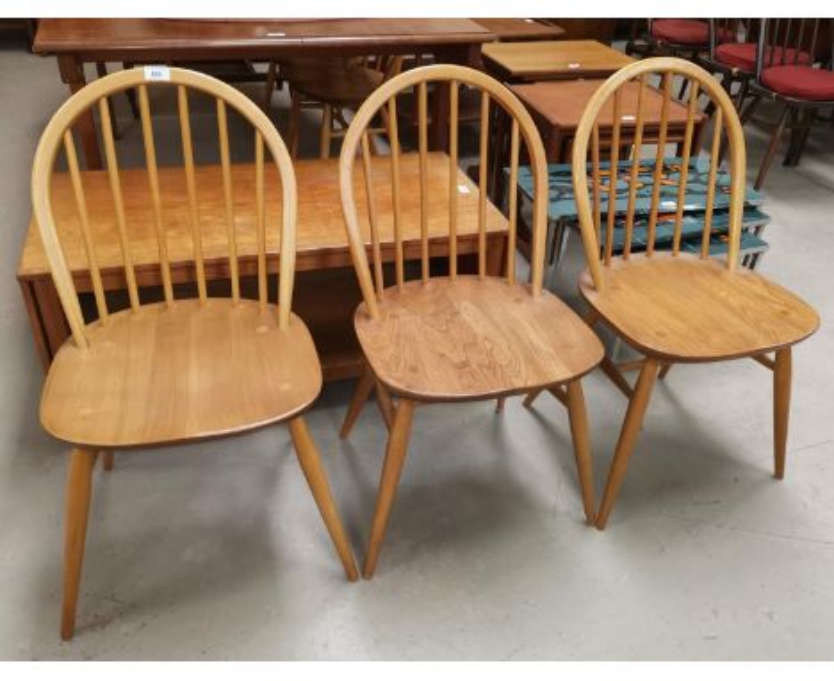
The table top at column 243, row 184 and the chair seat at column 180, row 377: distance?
The distance is about 0.64 meters.
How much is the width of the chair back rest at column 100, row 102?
I'd say 0.39 meters.
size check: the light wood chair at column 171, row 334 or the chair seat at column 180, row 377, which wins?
The light wood chair comes out bigger.
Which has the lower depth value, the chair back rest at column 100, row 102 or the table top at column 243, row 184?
That's the chair back rest.
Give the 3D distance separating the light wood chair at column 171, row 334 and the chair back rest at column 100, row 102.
~0.37 meters
